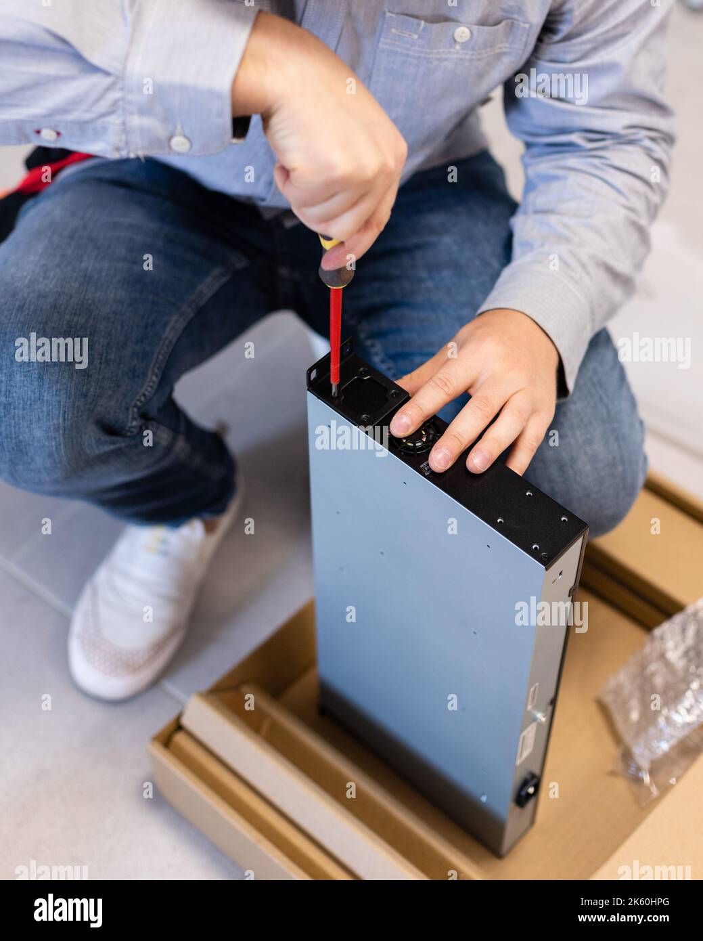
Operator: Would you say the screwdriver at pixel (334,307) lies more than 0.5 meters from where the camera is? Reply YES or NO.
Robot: YES
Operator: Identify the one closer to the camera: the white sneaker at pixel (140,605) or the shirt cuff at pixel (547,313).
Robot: the shirt cuff
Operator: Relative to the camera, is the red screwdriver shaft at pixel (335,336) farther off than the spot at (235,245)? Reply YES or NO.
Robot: NO
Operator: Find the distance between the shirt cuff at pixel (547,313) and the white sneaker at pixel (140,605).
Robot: 0.55 meters
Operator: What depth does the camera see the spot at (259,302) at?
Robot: 1.44 meters
